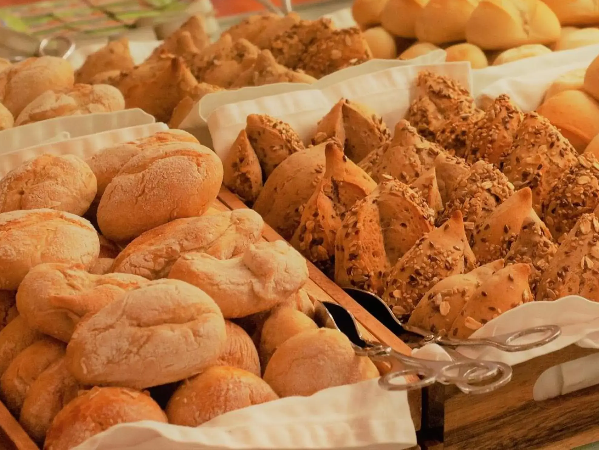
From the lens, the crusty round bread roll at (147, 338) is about 99.5 centimeters away.
